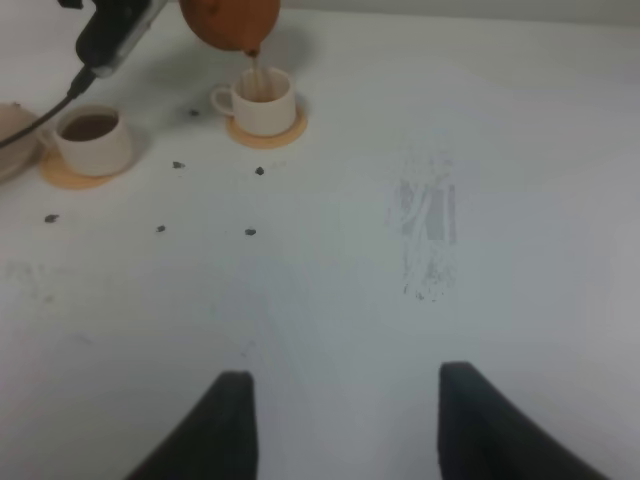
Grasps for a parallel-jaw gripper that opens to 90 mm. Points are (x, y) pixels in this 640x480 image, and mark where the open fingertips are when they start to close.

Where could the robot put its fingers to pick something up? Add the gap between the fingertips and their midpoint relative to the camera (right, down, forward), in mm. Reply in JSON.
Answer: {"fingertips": [[204, 115], [304, 106]], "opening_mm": 90, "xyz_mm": [-57, -119, 541]}

